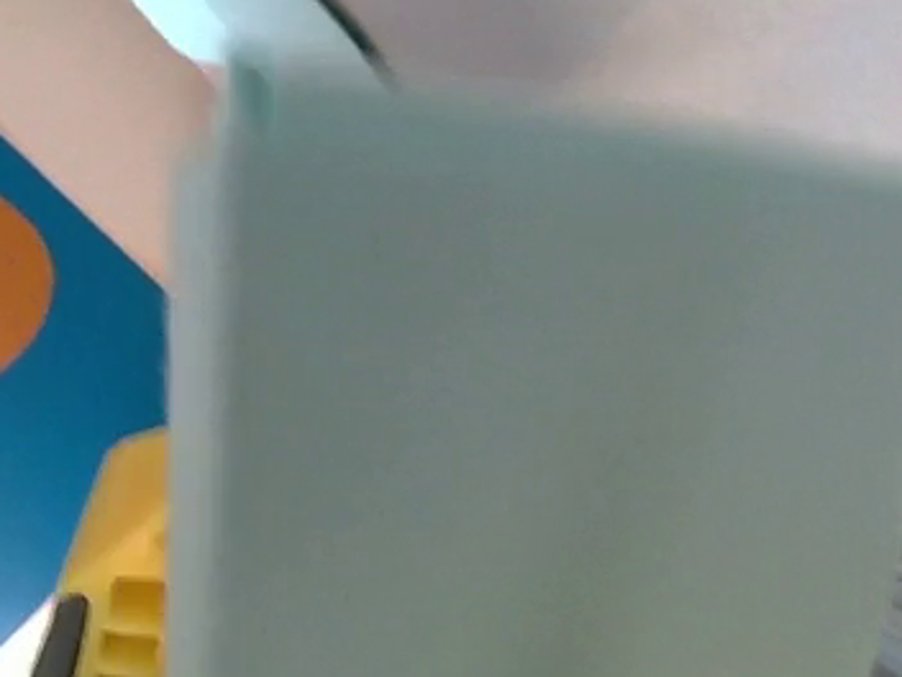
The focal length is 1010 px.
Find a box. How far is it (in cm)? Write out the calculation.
Position in the image: (554, 514)
Edge pixels: (171, 525), (875, 651)
Size in pixels = sqrt((875 - 171)**2 + (651 - 525)**2) = 715 px
Real size ~ 4.2 cm
Distance = focal length * real size / size in pixels = 1010 * 4.2 / 715 = 5.9 cm
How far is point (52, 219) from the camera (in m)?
0.716
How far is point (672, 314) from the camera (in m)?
0.052
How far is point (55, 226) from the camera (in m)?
0.717
